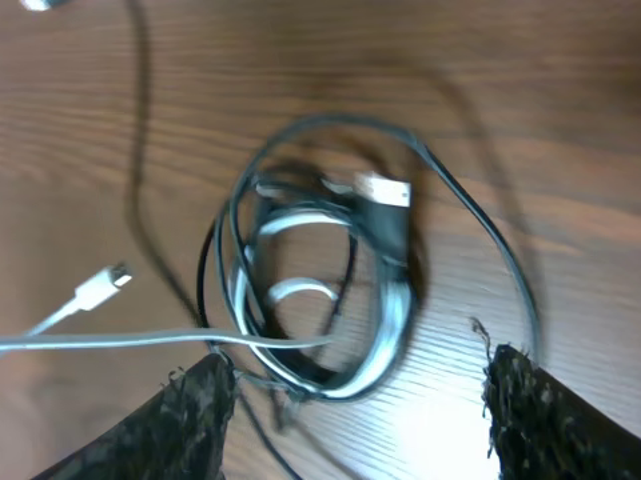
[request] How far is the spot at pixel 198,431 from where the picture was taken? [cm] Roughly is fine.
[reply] 9 centimeters.
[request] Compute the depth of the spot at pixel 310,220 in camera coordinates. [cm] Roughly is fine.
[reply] 26 centimeters.
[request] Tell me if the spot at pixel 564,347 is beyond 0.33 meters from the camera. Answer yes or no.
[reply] No.
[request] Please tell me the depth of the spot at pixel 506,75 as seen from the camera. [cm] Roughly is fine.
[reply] 20 centimeters.
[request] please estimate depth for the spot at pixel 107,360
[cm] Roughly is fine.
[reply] 37 centimeters.
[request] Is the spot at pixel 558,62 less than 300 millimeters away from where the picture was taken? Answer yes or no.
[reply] Yes.
